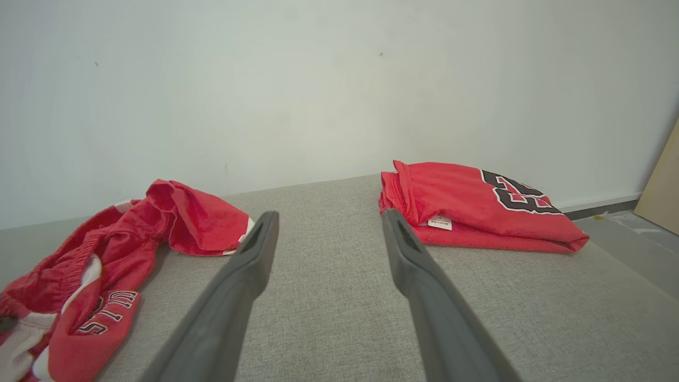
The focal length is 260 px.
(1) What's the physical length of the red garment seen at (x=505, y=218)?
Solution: It's about 20.4 centimeters long.
